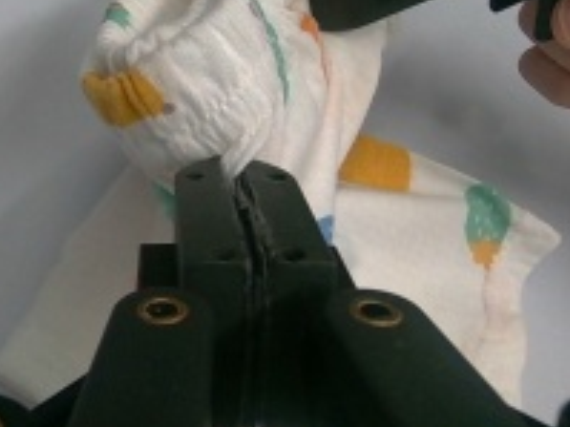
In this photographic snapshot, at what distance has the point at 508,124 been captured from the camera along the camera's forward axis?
308 mm

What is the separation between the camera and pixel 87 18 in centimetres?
20.4

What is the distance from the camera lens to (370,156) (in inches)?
9.13

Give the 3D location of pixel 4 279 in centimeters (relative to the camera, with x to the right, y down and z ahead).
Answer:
(-6.9, 1.7, 14.5)

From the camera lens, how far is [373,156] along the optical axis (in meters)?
0.23

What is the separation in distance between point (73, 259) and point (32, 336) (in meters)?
0.02

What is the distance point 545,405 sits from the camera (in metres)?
0.23

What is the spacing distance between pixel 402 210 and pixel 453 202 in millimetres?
28

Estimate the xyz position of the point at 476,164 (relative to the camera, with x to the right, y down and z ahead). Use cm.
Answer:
(7.8, -2.1, 27.7)

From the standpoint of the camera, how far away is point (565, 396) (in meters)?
0.23

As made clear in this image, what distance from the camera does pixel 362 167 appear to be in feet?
0.75

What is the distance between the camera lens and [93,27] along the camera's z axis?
203mm

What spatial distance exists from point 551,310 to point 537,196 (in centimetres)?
5.7

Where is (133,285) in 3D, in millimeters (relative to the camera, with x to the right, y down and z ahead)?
(-40, 19, 159)

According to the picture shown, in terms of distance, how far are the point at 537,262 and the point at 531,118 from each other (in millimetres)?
89

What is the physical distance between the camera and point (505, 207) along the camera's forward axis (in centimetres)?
25.6

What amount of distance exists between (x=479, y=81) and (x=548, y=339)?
131 millimetres
